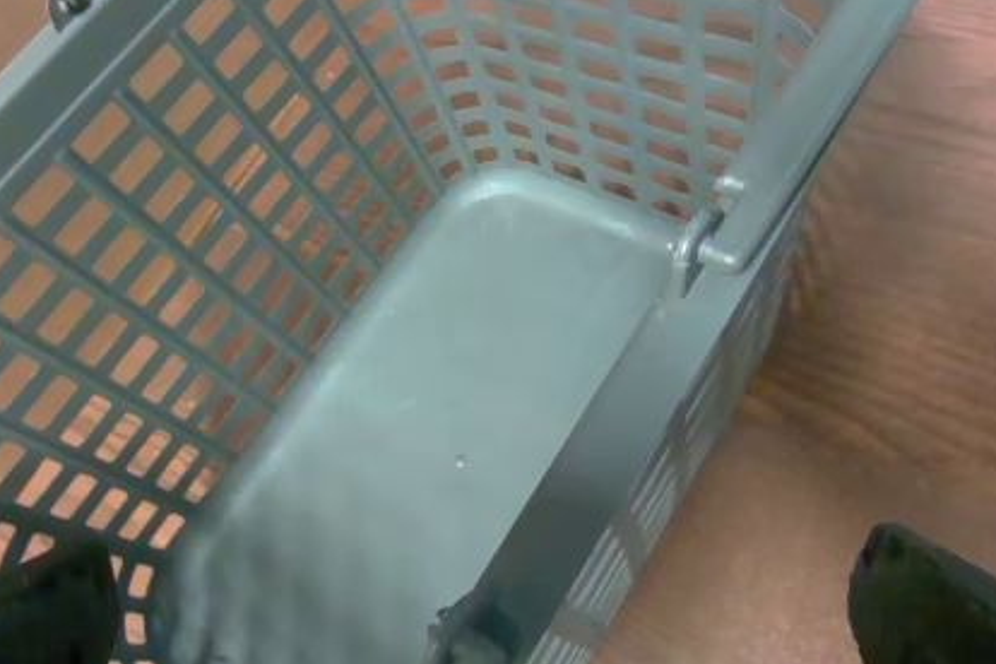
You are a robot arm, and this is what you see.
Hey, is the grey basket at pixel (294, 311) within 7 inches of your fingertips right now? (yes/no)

no

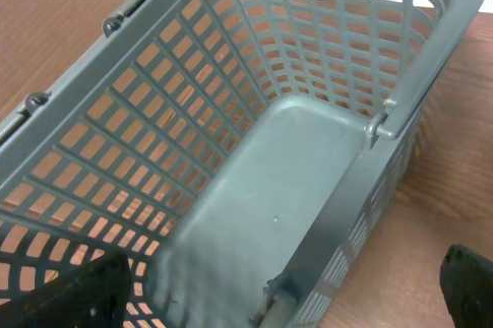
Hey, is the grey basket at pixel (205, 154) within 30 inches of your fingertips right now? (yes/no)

yes

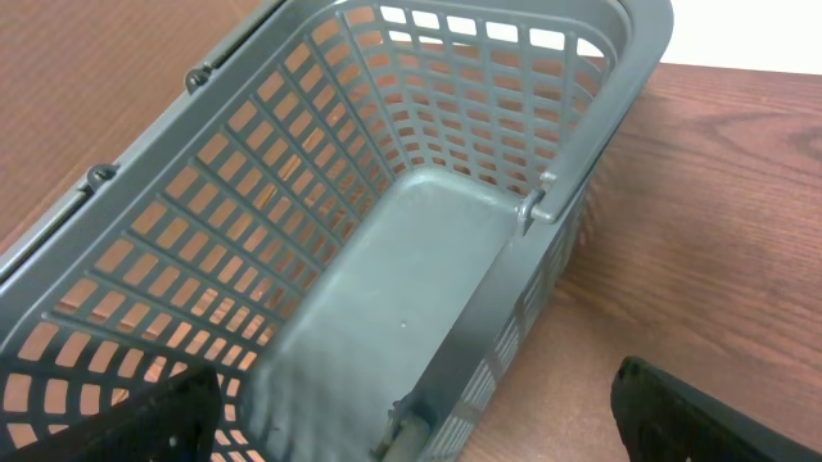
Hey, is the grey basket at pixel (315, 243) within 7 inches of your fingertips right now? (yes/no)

no

